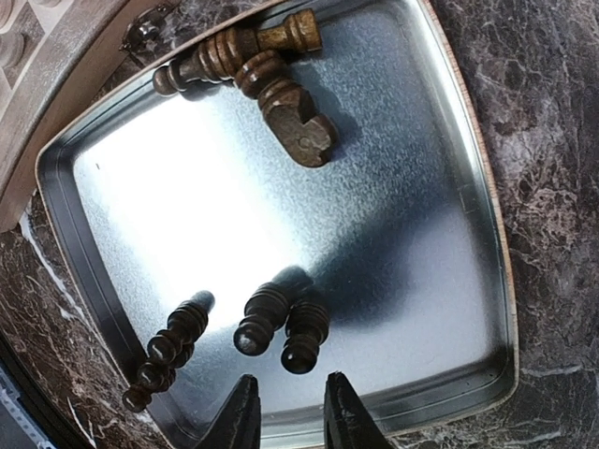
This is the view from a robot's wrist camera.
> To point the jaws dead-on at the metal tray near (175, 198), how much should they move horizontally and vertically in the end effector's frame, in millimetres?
Left by 45mm, up by 46mm.
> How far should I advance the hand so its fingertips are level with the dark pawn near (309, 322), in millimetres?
Roughly 20mm.
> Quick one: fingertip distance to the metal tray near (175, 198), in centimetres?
Roughly 8.0cm.
